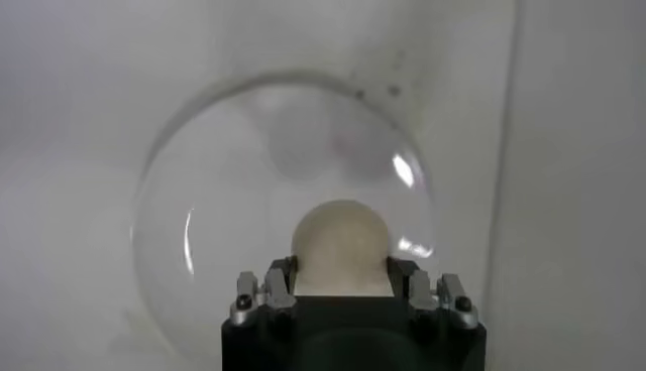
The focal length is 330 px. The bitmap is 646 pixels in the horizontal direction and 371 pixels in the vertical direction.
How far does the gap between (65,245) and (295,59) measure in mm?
267

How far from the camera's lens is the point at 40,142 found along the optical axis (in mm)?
283

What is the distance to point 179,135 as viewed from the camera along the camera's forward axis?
0.288 meters

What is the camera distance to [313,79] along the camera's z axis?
0.310m

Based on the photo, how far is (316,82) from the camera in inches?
12.25

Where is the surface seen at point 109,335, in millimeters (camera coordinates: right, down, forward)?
(-204, 135, 310)

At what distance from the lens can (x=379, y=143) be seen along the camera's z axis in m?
0.335

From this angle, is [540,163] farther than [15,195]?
Yes

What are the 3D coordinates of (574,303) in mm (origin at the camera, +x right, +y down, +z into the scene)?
(277, 125, 366)

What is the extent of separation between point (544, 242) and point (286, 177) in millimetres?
307

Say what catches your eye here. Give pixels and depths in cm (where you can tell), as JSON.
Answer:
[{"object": "plate", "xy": [203, 203], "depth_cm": 30.9}, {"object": "baozi", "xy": [340, 245]}]

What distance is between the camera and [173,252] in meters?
0.311

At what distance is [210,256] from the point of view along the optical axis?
31.8cm

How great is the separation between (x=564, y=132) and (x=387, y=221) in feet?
0.748

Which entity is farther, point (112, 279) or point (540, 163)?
point (540, 163)

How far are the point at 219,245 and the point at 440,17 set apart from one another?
317mm

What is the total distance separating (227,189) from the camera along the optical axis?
308 millimetres
